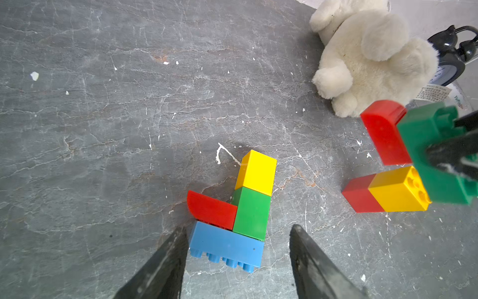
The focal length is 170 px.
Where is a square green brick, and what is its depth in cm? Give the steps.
Location: (253, 202)
Endpoints: (237, 211), (268, 216)
Size in pixels = sqrt((268 - 237)**2 + (216 - 211)**2) = 31 px
Real size ~ 3.1 cm
Depth = focal length * real size / size in pixels = 170 * 3.1 / 31 = 17.0 cm
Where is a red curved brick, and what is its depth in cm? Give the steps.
Location: (209, 210)
Endpoints: (187, 203), (234, 219)
Size in pixels = sqrt((234 - 187)**2 + (219 - 203)**2) = 50 px
Real size ~ 4.4 cm
Depth = focal length * real size / size in pixels = 170 * 4.4 / 50 = 15.0 cm
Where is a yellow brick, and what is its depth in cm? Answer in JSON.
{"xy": [397, 189], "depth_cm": 17.7}
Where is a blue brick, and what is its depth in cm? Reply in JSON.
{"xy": [239, 249], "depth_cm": 14.5}
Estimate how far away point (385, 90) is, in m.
0.249
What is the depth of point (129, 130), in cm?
18.1
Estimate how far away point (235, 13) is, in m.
0.308
